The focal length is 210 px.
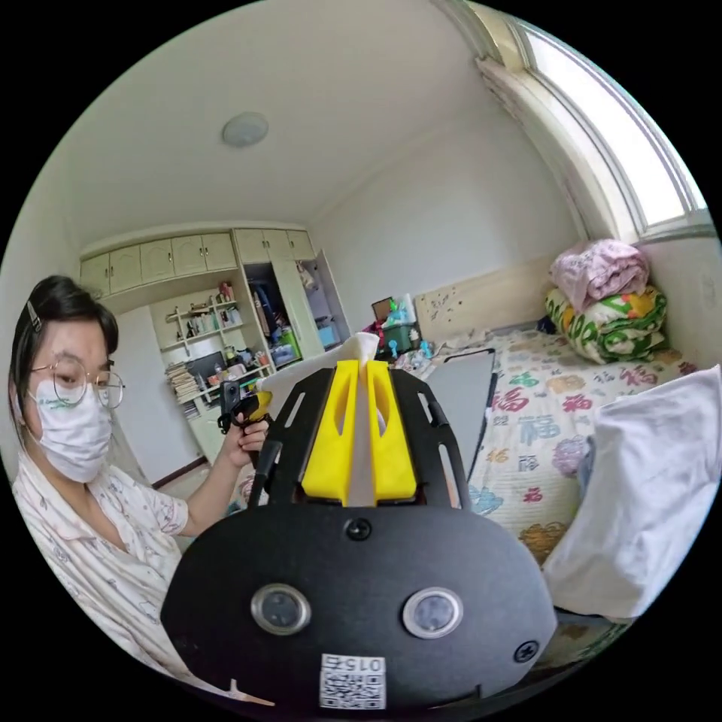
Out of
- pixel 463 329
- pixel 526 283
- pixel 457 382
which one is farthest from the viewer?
pixel 463 329

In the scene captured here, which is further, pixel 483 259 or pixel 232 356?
pixel 232 356

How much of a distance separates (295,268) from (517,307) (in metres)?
4.232

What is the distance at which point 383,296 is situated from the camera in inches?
152.49

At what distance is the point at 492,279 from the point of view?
2642 mm

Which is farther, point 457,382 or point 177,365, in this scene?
point 177,365

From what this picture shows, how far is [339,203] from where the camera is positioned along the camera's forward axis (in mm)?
3676

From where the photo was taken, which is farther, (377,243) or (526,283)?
(377,243)

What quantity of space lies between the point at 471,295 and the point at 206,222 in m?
4.766

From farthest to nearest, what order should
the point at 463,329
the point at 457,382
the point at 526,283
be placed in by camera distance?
the point at 463,329 > the point at 526,283 > the point at 457,382

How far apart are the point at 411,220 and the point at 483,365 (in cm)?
273.1

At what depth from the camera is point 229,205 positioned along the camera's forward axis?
8.658 ft

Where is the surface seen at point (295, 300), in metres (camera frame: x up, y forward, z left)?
(1.398, 4.170, 1.356)

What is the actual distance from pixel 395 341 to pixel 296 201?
3.391 m

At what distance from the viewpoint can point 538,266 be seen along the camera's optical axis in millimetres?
2136

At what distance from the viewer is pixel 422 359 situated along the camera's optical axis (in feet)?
9.304

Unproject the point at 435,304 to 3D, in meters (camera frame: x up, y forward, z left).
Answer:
(1.054, 3.313, -1.231)

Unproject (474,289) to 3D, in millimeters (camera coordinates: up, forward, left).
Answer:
(1192, 2871, -1724)

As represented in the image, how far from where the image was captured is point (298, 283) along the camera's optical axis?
4244mm

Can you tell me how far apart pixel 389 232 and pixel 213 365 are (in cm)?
401.3

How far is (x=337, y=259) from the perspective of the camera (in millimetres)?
4184

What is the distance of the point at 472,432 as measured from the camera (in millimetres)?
978

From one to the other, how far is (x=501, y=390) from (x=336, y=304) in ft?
13.049
